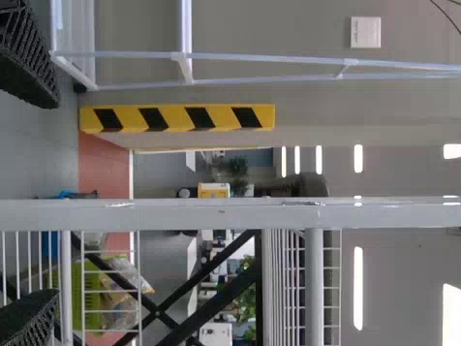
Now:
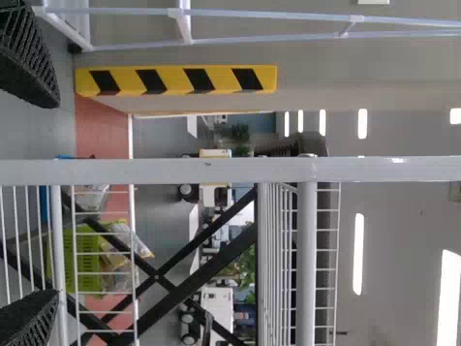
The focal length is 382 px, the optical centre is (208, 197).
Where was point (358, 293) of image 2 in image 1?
[359, 328]
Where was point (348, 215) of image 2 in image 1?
[348, 252]
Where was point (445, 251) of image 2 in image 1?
[445, 285]
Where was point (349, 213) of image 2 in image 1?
[348, 249]
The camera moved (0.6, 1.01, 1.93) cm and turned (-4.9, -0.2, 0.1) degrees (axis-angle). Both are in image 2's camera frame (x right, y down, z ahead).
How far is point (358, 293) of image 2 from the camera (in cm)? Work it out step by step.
In image 1: (359, 328)
Lens distortion: small
Corrected for the turn = (359, 328) rotated by (4.9, 0.2, -0.1) degrees = (357, 292)
Shift in x = 357 - 358 = -1 px, too small to triangulate
Depth by eye ≈ 497.4 cm
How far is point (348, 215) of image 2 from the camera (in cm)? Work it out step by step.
In image 1: (348, 252)
Lens distortion: small
Corrected for the turn = (348, 252) rotated by (4.9, 0.2, -0.1) degrees = (348, 219)
Shift in y = 219 - 215 = 4 px, too small to triangulate
Depth by eye ≈ 529.0 cm
